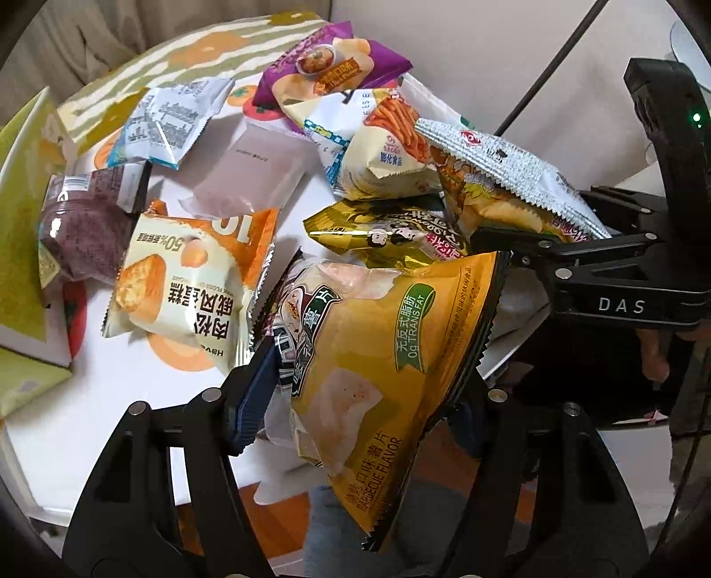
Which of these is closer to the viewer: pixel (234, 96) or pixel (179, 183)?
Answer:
Pixel (179, 183) is closer to the camera.
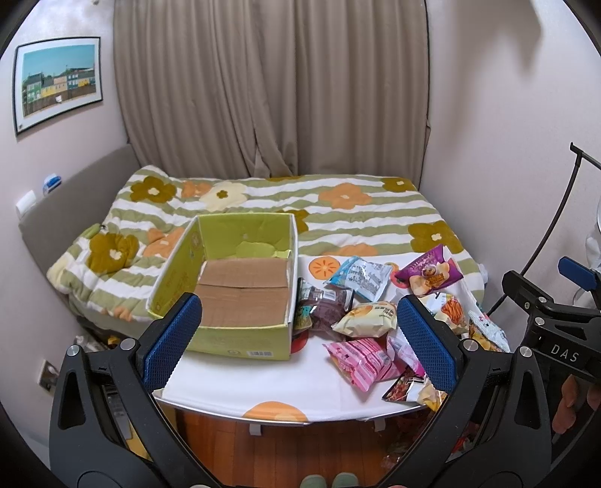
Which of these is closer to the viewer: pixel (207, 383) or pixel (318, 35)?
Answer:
Pixel (207, 383) is closer to the camera.
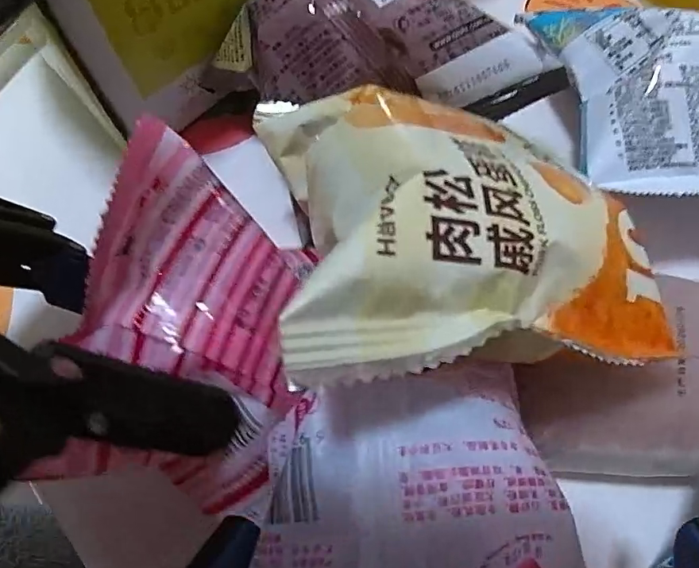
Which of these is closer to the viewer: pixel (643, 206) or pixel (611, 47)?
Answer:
Pixel (611, 47) is closer to the camera.
